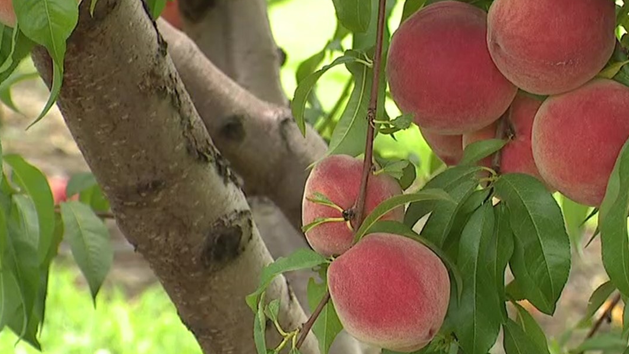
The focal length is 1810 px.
What gripper opening do I need for the orange-tinged peach at 447,69? (Unit: centimetres) Digits only.
7.6
Let me check the distance from the small twig at 378,46 to the orange-tinged peach at 447,69. (Unit: centimetres) Digits only.
5.2
Guess how far the small twig at 378,46 is from the lens. (Unit: centimetres) Digits only.
100.5
How far back from the lens is the orange-tinged peach at 447,69? (Unit: centimetres) Digits only.
104.0
